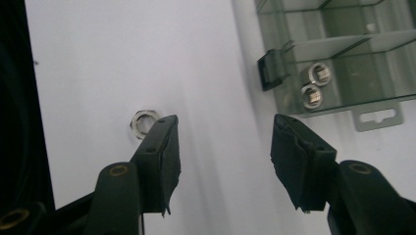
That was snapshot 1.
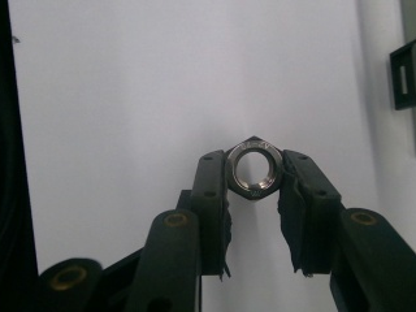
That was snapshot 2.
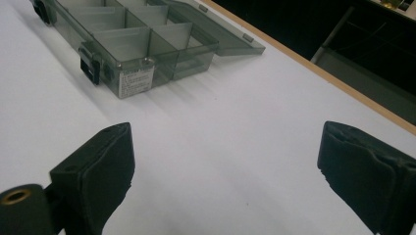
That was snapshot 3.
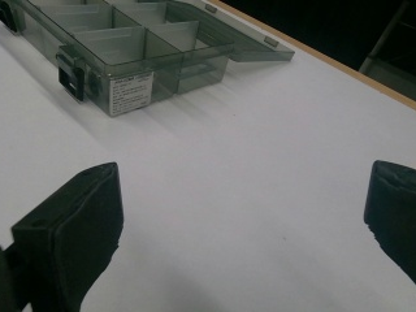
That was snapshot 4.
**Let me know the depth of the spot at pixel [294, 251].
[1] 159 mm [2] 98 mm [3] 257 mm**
[1] 159 mm

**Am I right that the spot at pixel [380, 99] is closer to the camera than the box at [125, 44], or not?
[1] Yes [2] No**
[2] No

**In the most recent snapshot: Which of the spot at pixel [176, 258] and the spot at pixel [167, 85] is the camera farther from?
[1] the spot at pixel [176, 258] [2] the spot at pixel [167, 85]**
[2] the spot at pixel [167, 85]

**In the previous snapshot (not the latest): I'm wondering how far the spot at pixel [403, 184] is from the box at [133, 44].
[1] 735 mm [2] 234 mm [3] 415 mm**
[2] 234 mm

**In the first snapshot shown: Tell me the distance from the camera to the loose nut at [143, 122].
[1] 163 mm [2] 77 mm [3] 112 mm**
[1] 163 mm

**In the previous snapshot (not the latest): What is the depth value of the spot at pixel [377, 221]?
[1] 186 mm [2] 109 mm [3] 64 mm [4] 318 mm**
[3] 64 mm

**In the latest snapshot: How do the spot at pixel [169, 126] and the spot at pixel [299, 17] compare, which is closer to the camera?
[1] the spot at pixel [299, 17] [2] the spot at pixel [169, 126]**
[2] the spot at pixel [169, 126]

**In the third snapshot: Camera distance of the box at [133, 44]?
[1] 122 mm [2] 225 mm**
[2] 225 mm

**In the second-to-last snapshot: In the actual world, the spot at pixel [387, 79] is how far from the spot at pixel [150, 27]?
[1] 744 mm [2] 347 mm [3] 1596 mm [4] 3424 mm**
[3] 1596 mm

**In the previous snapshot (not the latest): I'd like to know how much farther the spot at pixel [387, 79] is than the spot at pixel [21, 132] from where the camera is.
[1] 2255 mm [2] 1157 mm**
[2] 1157 mm

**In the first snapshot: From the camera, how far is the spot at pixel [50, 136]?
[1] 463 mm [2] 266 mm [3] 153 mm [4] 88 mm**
[3] 153 mm

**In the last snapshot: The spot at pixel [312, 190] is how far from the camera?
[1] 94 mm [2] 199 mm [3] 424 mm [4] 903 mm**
[2] 199 mm

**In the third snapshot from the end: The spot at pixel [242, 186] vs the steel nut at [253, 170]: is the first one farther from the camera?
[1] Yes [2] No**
[2] No

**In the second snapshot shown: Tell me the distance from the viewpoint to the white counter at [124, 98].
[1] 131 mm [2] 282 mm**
[1] 131 mm

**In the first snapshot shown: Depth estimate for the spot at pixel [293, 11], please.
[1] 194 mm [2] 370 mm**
[1] 194 mm

